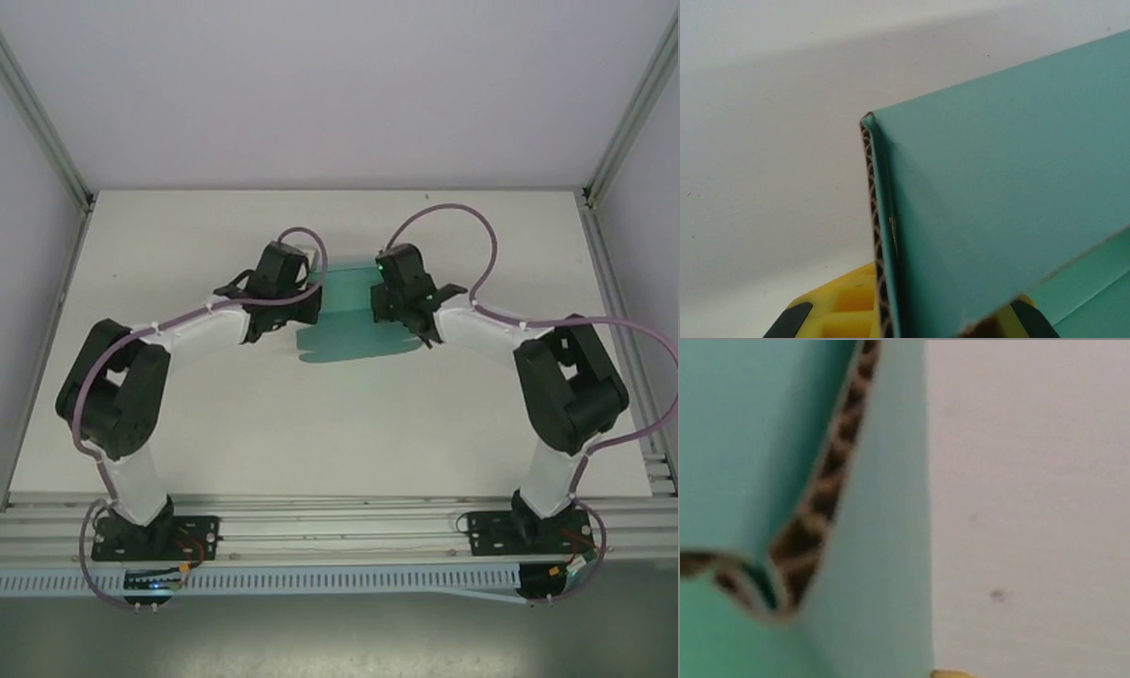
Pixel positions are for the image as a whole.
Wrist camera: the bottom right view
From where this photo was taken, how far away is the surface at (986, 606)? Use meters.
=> Its depth is about 0.170 meters.
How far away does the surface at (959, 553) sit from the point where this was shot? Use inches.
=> 6.8 inches from the camera.
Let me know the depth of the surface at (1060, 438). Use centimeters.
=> Its depth is about 17.7 centimeters.
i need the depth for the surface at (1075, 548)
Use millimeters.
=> 171 millimeters.
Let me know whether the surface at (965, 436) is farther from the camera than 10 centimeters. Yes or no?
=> yes
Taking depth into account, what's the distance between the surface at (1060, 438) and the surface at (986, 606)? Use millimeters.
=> roughly 48 millimeters
